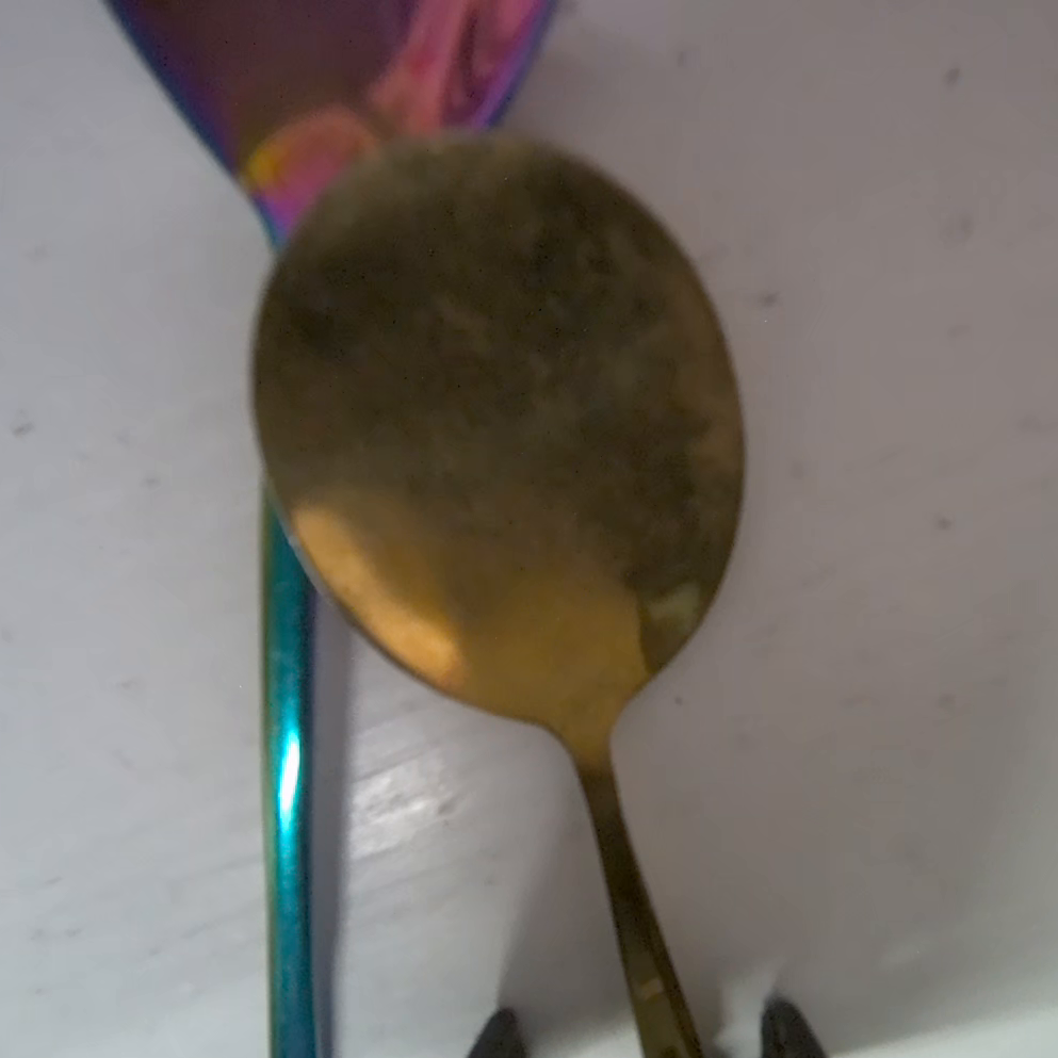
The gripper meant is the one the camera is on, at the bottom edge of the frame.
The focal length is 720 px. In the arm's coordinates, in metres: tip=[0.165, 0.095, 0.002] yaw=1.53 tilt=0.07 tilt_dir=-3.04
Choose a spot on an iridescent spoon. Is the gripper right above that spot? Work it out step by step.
Iridescent spoon: at (294, 82)
Where the gripper would land: (631, 1044)
Offset right in the image: about -0.025 m
Offset up in the image: about 0.098 m
Image right, in the arm's axes = (cos(yaw), sin(yaw)) = (cos(1.53), sin(1.53)) = (0.041, 0.999)
Image up, in the arm's axes = (-sin(yaw), cos(yaw)) = (-0.999, 0.041)
Move = offset right * image right + offset up * image up = -0.025 * (0.041, 0.999) + 0.098 * (-0.999, 0.041) = (-0.099, -0.021) m
Target = tip + move = (0.165, 0.095) + (-0.099, -0.021) = (0.066, 0.074) m
Length of the move = sqrt((-0.099)^2 + (-0.021)^2) = 0.101 m
Lined up (within 0.02 m)? 0.101 >= 0.02, so no
